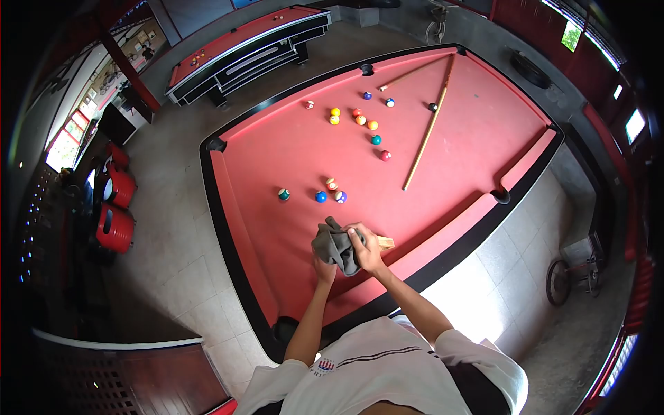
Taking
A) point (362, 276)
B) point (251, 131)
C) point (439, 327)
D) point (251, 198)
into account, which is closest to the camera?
point (439, 327)

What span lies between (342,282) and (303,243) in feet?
0.667

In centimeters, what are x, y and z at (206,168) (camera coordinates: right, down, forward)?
(-65.1, -21.1, 91.8)

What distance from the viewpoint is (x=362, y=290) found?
65.0cm

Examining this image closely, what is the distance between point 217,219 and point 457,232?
0.944 m

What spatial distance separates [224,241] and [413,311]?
717 mm

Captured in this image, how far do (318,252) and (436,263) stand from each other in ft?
1.353

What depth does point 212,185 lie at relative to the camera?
878mm

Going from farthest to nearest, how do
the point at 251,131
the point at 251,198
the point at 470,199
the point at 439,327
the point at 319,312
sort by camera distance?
the point at 251,131 > the point at 251,198 > the point at 470,199 > the point at 319,312 > the point at 439,327

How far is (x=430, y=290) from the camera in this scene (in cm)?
129.5

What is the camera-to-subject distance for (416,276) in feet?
2.116

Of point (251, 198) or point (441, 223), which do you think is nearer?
point (441, 223)

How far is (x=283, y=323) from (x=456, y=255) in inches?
27.63

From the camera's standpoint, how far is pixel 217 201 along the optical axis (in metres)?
0.837

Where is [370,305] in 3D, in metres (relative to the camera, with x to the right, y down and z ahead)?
(0.139, 0.373, 0.764)

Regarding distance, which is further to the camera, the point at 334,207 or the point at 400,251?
the point at 334,207

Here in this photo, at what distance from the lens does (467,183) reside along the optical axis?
75.8 centimetres

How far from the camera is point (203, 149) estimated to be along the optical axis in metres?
0.977

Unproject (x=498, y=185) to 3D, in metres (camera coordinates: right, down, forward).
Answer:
(0.715, -0.106, 0.723)

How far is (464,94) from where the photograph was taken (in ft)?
3.118

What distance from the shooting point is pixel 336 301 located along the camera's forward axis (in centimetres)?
64.3

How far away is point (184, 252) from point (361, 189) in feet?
5.979

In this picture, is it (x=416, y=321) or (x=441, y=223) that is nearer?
(x=416, y=321)
